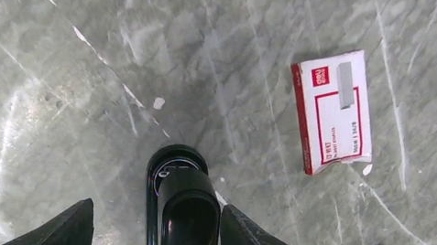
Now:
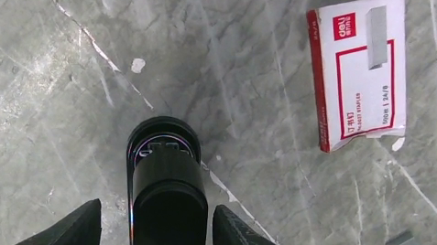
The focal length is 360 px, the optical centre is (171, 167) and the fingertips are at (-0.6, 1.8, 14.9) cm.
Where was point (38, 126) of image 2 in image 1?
[74, 151]
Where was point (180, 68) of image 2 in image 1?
[193, 105]
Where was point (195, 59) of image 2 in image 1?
[204, 99]
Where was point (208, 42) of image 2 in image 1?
[215, 86]
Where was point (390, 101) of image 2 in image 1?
[358, 133]
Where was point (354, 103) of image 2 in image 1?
[330, 135]
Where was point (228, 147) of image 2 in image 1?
[230, 171]
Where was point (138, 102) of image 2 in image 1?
[158, 133]
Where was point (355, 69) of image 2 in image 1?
[330, 108]
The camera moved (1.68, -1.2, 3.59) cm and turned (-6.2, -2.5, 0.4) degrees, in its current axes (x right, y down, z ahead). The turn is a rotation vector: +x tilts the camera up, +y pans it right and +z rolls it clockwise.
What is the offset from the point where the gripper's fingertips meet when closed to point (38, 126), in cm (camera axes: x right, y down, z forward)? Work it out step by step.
Same point in image 1: (74, 151)
Lens distortion: small
Without the rotation = (74, 151) rotated by (6.2, 2.5, -0.4) degrees = (90, 113)
Disparity in x = 90 − 38 = 52 px
Pixels from centre = 90 − 171 = -81 px
Depth = (focal length × move right − pixels from centre × move ahead) ÷ disparity = (360 × 1.68 − (-81) × 3.59) ÷ 52 = (604.8 − (-290.79)) ÷ 52 = 895.59 ÷ 52 = 17.2 cm
Right of the camera = (x − centre x) × depth ÷ focal length = (38 − 171) × 17.2 ÷ 360 = -6.4 cm
Down from the camera = (y − centre y) × depth ÷ focal length = (126 − 167) × 17.2 ÷ 360 = -2.0 cm
Offset = (right, down, depth) − fingertips = (-6.4, -2.0, 17.2) − (-0.6, 1.8, 14.9) = (-5.8, -3.8, 2.3) cm
Between the fingers? no
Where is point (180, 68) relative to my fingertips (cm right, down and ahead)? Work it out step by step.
Same point in image 1: (193, 105)
Lens distortion: small
Without the rotation = (193, 105) rotated by (6.2, 2.5, -0.4) degrees = (209, 63)
Disparity in x = 209 − 180 = 29 px
Pixels from centre = 209 − 171 = 38 px
Depth = (focal length × move right − pixels from centre × move ahead) ÷ disparity = (360 × 1.68 − 38 × 3.59) ÷ 29 = (604.8 − 136.42) ÷ 29 = 468.38 ÷ 29 = 16.2 cm
Right of the camera = (x − centre x) × depth ÷ focal length = (180 − 171) × 16.2 ÷ 360 = 0.4 cm
Down from the camera = (y − centre y) × depth ÷ focal length = (68 − 167) × 16.2 ÷ 360 = -4.5 cm
Offset = (right, down, depth) − fingertips = (0.4, -4.5, 16.2) − (-0.6, 1.8, 14.9) = (1.0, -6.3, 1.3) cm
Between the fingers? no
